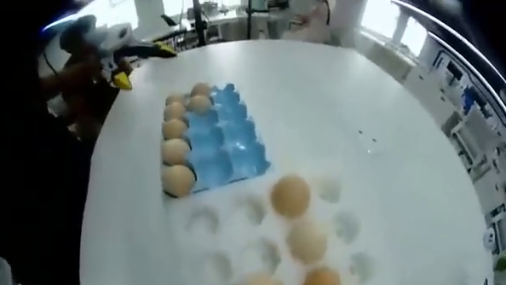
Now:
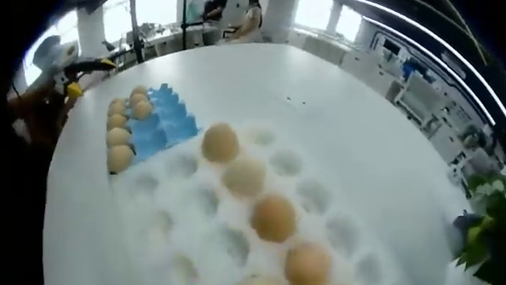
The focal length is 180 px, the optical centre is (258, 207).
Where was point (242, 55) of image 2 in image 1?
[312, 60]
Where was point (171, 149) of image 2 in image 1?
[238, 185]
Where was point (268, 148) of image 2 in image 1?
[335, 204]
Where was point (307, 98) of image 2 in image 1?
[376, 133]
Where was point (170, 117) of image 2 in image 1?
[236, 135]
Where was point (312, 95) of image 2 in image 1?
[381, 130]
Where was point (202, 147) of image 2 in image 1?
[272, 194]
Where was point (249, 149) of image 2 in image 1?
[317, 204]
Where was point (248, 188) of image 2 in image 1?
[310, 254]
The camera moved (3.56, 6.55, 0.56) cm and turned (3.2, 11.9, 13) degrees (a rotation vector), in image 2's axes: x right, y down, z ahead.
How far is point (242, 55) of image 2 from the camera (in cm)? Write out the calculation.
Match in image 1: (312, 60)
Lens distortion: too large to triangulate
Depth by eye ≈ 50.6 cm
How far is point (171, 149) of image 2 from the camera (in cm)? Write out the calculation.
Match in image 1: (238, 185)
Lens distortion: too large to triangulate
Depth by eye ≈ 19.1 cm
